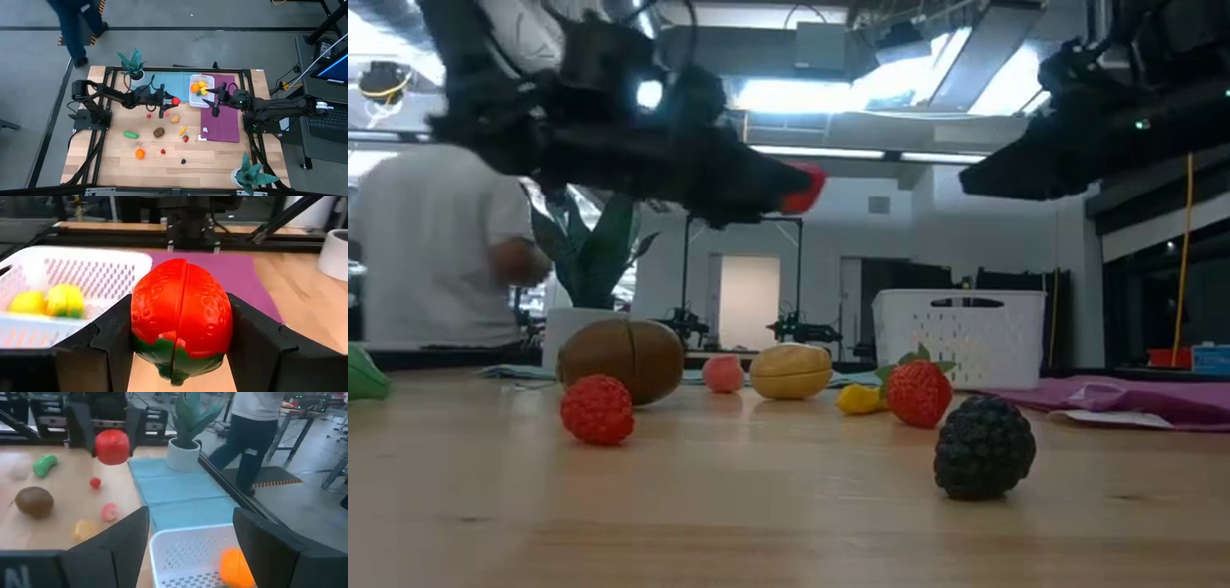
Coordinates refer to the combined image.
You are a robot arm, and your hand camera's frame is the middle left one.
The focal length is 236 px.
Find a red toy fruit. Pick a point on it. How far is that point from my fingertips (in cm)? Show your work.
Where the fingertips would meet: pixel (179, 304), depth ≈ 11.0 cm
Red toy fruit: pixel (182, 315), depth ≈ 7.8 cm
Ahead = object depth − fingertip depth = 7.8 − 11.0 = -3.2 cm
Right of the fingertips ≈ -0.2 cm
Down from the fingertips ≈ -0.2 cm
Straight-line distance = √(ahead² + right² + down²) = √((-3.2)² + (-0.2)² + (-0.2)²) = 3.2 cm
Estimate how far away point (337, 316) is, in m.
0.349
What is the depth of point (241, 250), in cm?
54.2
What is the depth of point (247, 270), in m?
0.452
